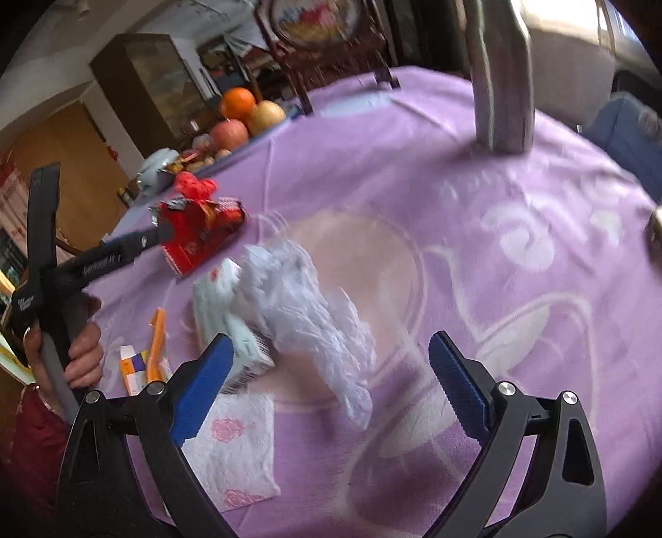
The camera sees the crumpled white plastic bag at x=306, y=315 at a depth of 140 mm.
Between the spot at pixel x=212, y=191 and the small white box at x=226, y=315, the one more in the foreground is the small white box at x=226, y=315.
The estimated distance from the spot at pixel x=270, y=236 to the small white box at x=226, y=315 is 97 mm.
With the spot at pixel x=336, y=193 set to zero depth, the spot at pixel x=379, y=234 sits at -54 mm.
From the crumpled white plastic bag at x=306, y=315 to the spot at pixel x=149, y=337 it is 187 mm.
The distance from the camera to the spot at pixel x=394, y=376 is 121 mm.
